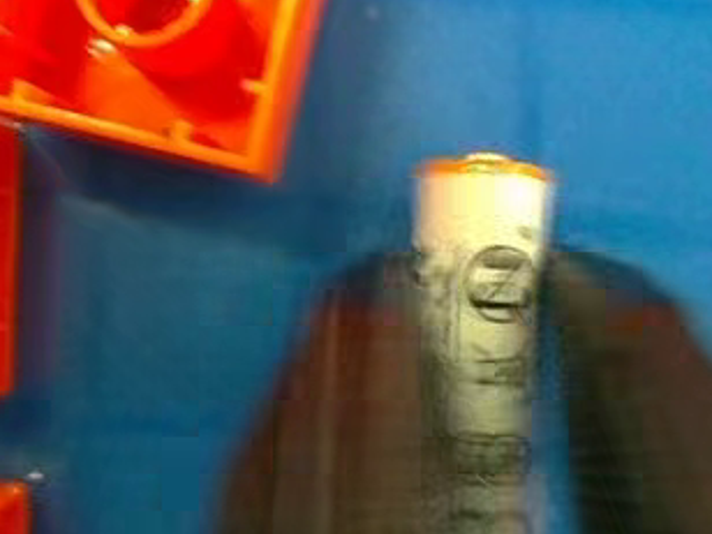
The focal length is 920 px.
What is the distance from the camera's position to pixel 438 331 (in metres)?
0.095

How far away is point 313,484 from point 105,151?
0.195 ft

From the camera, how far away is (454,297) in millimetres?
95

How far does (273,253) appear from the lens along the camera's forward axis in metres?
0.112

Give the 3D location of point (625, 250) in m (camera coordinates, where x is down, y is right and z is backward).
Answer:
(-0.002, 0.033, -0.114)

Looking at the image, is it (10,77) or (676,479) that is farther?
(10,77)

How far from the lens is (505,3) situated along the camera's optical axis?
11.3 centimetres

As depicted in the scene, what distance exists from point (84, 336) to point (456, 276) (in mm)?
47

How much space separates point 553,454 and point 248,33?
5.8 centimetres

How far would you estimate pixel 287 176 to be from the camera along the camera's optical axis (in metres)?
0.112

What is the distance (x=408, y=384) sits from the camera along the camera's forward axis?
0.076 meters

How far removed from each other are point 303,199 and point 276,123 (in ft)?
0.050

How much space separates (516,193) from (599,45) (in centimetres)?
3.0

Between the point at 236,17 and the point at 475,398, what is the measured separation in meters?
0.049

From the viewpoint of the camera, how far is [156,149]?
3.83 inches

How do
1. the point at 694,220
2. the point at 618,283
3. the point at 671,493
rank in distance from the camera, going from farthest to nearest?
the point at 694,220 → the point at 618,283 → the point at 671,493

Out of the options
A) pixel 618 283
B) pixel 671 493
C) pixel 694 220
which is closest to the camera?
pixel 671 493

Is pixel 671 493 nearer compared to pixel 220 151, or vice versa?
pixel 671 493

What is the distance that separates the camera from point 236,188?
4.39 inches

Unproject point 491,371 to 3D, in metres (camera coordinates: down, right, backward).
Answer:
(0.011, 0.014, -0.095)

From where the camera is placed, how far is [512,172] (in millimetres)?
96

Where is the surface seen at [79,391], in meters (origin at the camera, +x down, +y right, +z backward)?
(0.015, -0.033, -0.111)

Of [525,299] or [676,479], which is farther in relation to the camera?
[525,299]
